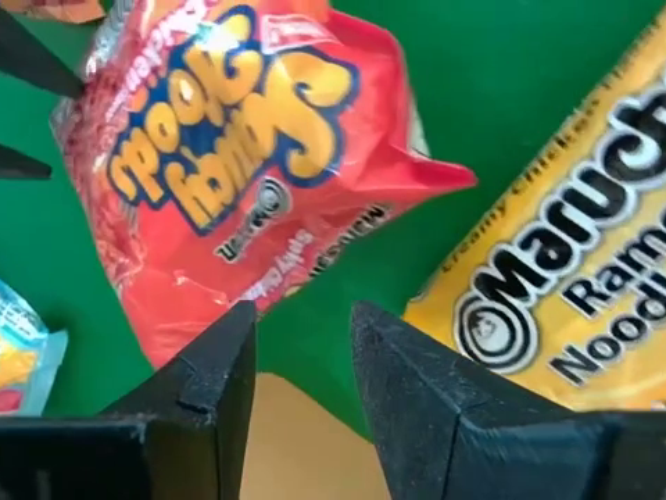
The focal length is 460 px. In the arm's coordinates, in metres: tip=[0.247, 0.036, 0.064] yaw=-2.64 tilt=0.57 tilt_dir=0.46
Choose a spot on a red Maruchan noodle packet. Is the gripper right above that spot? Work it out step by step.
Red Maruchan noodle packet: pixel (237, 132)
Where the gripper would land: (404, 251)
Offset right in the image ~ -0.033 m
Offset up in the image ~ 0.043 m
Image right, in the arm's axes = (cos(yaw), sin(yaw)) = (cos(-2.64), sin(-2.64)) = (-0.877, -0.481)
Image up, in the arm's axes = (-sin(yaw), cos(yaw)) = (0.481, -0.877)
Move = offset right * image right + offset up * image up = -0.033 * (-0.877, -0.481) + 0.043 * (0.481, -0.877) = (0.050, -0.022) m
Goal = tip + move = (0.247, 0.036) + (0.050, -0.022) = (0.297, 0.014) m
Distance to move = sqrt(0.050**2 + (-0.022)**2) = 0.055 m
Lined up (within 0.02 m)? 0.055 >= 0.02, so no
